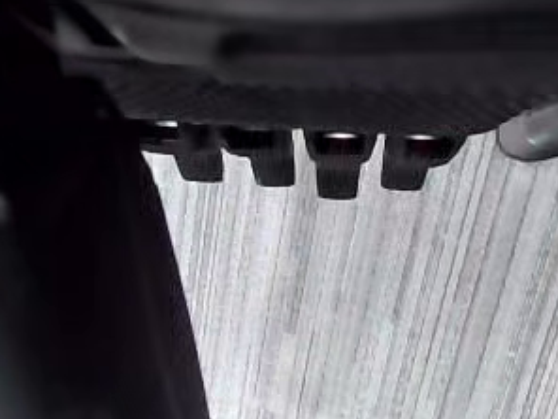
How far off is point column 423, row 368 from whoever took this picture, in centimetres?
70.2 centimetres.
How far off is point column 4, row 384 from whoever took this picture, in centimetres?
5.5 centimetres.
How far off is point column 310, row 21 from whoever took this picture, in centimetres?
5.5 centimetres.
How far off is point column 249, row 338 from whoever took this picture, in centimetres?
81.6 centimetres.
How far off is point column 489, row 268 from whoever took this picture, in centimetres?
63.2 centimetres.
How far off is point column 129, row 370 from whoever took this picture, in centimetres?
7.1 centimetres.
